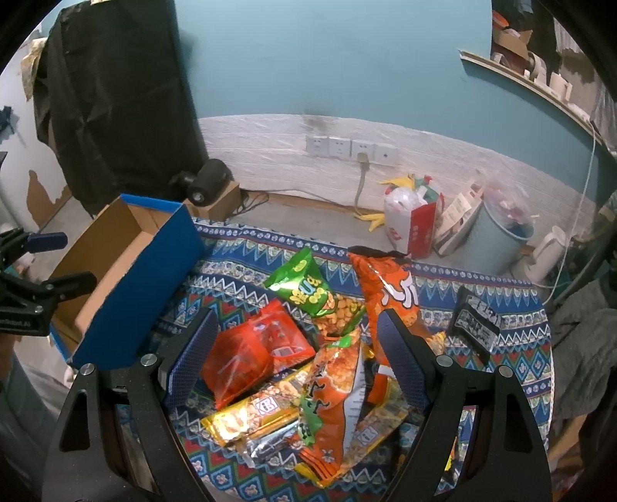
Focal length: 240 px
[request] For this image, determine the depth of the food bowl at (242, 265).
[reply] I can't spot any food bowl.
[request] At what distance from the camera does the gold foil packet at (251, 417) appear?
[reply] 21.2 cm
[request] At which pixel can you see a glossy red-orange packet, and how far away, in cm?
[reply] (255, 348), 26.1 cm
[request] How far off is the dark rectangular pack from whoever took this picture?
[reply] 26.7 cm
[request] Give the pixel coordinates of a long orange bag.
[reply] (390, 294)
